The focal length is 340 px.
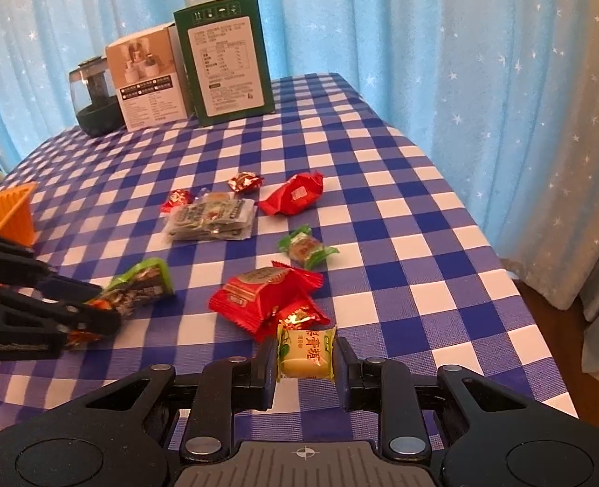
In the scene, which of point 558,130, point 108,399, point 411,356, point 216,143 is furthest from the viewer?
point 558,130

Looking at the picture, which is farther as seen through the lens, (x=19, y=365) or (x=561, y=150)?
(x=561, y=150)

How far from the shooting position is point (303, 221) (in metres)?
0.316

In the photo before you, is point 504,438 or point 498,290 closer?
point 504,438

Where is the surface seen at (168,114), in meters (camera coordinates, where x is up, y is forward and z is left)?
(0.244, 0.593, 0.246)

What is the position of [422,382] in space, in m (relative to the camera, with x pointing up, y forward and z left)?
(-0.037, 0.085, -0.033)

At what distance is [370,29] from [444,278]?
0.705 m

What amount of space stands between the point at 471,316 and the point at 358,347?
82mm

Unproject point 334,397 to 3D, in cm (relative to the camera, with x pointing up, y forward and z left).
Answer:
(-8.8, 18.7, -2.0)

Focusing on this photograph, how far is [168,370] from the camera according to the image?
0.282 feet

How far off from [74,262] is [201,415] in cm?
33.6

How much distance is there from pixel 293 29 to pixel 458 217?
2.070 ft

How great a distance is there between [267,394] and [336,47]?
0.804 m

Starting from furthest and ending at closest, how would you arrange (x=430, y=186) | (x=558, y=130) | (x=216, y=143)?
1. (x=558, y=130)
2. (x=216, y=143)
3. (x=430, y=186)

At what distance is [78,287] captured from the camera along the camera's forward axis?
0.217 meters

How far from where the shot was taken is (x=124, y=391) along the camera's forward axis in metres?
0.074

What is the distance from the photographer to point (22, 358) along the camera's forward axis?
12.6cm

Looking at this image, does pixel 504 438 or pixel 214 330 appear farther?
pixel 214 330

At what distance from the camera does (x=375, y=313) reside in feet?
0.754

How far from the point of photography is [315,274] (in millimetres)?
241

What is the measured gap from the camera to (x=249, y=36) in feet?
1.497

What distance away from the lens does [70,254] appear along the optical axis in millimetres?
328

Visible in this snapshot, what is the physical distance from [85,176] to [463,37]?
0.812m
